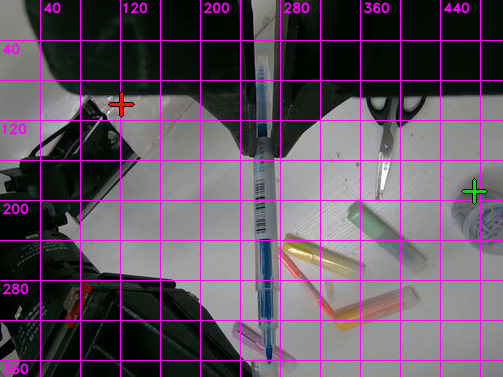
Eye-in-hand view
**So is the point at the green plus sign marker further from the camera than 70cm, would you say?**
no

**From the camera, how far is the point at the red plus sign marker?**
47.3cm

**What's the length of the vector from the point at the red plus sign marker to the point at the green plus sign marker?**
49.4cm

